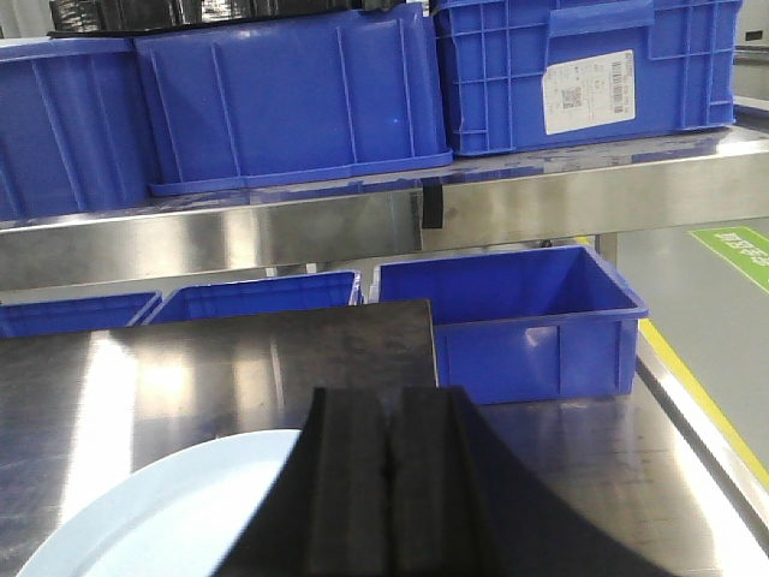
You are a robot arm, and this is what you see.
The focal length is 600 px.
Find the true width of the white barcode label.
Around 9.7cm.
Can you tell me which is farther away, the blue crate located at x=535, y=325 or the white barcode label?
The blue crate.
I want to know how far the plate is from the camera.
Around 30.8cm.
